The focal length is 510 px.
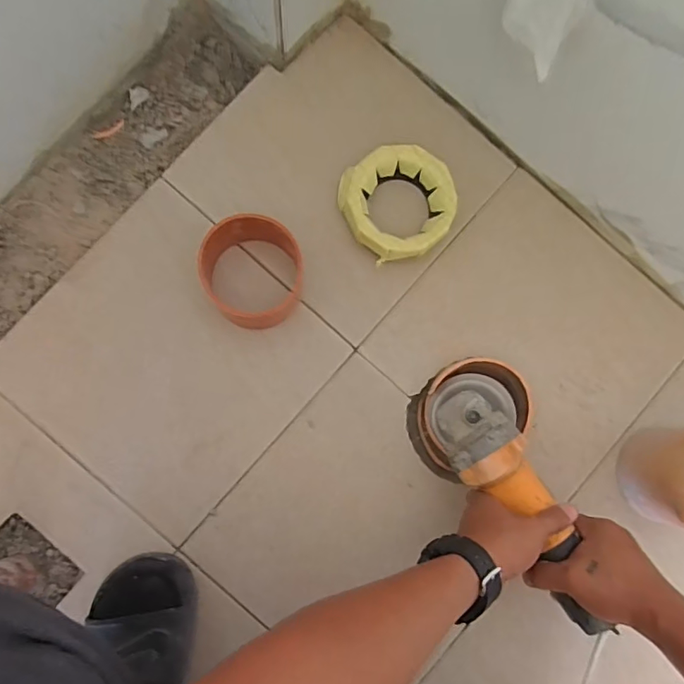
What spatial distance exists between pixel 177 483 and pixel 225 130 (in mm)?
403

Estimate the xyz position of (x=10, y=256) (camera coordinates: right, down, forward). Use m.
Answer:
(-0.372, -0.090, 0.585)

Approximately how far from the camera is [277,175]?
0.625 metres

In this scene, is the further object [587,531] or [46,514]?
[46,514]

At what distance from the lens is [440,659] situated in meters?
0.514

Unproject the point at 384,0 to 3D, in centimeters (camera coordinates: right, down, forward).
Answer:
(4.5, -36.0, 61.8)

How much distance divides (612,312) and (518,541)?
321 mm

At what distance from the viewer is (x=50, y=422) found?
549 millimetres

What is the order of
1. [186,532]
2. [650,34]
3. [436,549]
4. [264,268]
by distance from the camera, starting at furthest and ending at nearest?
[264,268]
[186,532]
[650,34]
[436,549]

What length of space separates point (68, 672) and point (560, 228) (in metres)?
0.624

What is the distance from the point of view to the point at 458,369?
58.0 centimetres

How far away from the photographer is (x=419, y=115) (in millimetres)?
641

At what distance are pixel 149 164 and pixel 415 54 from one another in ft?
1.096

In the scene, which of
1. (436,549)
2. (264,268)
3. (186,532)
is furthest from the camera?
(264,268)

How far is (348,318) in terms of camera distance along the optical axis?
1.957ft

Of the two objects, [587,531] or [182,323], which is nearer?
[587,531]

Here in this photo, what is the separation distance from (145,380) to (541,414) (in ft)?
1.463

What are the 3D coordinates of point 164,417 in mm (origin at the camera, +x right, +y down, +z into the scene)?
(-194, 87, 544)

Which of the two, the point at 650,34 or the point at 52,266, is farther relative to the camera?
the point at 52,266

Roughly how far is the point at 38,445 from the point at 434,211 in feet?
1.695

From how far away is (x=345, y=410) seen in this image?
0.575m

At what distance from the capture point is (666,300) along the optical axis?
2.019ft

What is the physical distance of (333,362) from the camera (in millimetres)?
582
